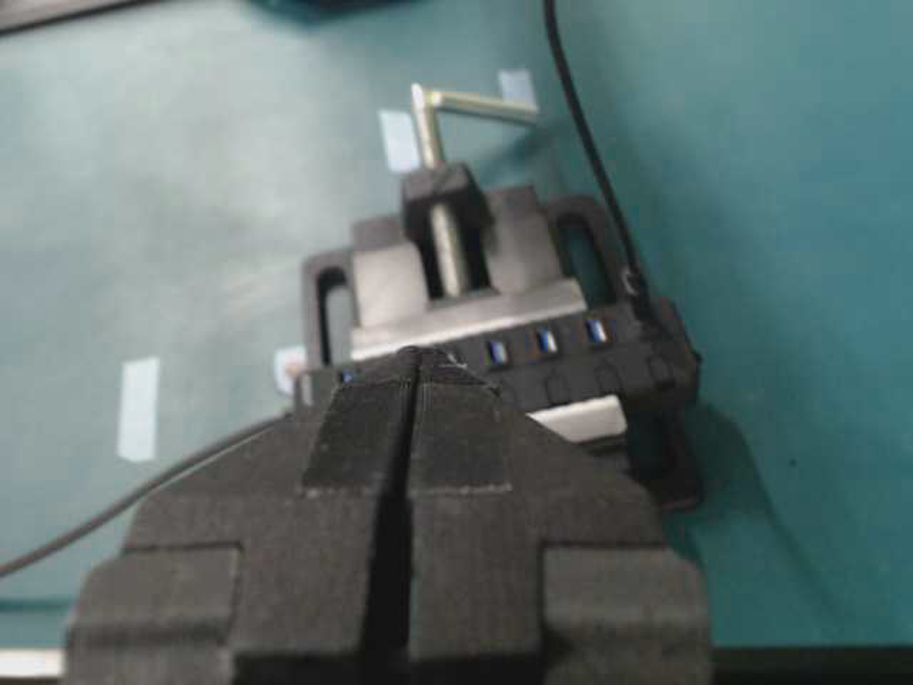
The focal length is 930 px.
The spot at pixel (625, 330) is 5.4 cm above the table.
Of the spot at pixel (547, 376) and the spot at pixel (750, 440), the spot at pixel (547, 376) is higher.
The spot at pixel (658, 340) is 5.4 cm above the table.
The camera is 35.8 cm above the table.
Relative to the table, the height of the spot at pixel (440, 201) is 4.4 cm.
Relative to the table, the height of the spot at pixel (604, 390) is 5.5 cm.
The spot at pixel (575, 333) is 5.5 cm above the table.
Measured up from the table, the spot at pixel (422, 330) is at 5.4 cm.
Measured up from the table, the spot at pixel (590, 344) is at 5.5 cm.
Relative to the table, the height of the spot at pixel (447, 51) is 0.0 cm.
